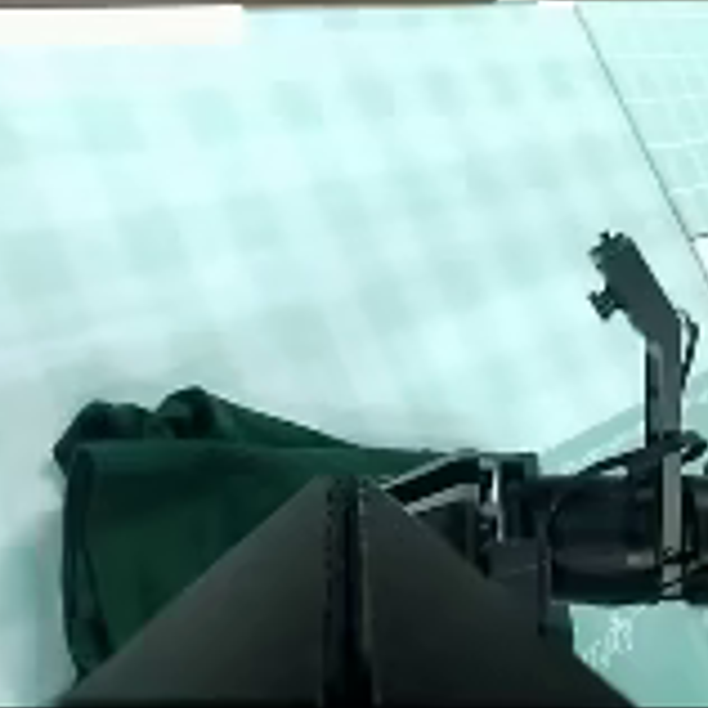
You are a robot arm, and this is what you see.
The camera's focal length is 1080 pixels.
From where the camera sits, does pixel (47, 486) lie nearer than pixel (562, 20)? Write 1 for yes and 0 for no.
1
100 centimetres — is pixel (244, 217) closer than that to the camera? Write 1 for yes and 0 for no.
1
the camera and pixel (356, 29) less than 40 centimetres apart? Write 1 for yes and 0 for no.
0
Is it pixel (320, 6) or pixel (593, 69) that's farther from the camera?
pixel (593, 69)
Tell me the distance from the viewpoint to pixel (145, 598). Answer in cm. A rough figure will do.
about 54 centimetres
